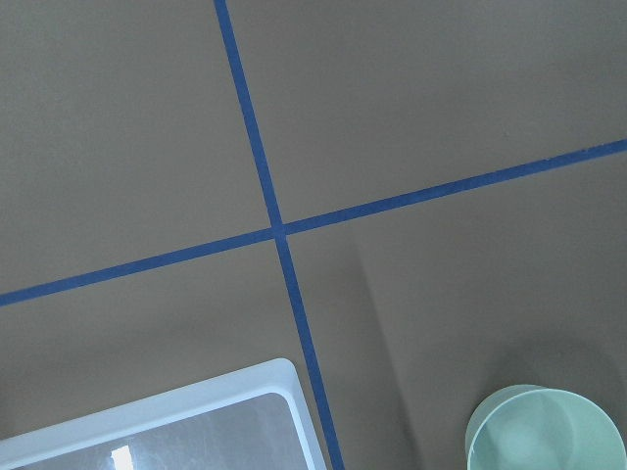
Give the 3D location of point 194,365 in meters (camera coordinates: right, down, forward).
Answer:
(-0.100, 0.108, 0.384)

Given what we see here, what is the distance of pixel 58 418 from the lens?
386 mm

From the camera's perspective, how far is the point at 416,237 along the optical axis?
379 mm

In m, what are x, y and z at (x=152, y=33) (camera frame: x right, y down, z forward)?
(-0.134, -0.170, 0.378)

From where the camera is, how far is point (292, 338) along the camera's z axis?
38.2 cm

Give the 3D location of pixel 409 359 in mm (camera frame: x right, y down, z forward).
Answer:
(80, 102, 381)

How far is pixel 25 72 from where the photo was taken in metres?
0.380

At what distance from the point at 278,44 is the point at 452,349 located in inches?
11.48

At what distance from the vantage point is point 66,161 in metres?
0.382

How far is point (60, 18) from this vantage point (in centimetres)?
37.9

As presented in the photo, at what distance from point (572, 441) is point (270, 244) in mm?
300

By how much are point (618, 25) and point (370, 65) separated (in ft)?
0.679

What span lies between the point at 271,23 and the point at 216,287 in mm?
224

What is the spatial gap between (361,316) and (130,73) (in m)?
0.280

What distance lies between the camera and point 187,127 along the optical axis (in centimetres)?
38.0

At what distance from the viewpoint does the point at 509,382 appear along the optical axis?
0.381 m

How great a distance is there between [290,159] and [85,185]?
0.173 m

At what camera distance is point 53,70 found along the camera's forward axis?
14.96 inches
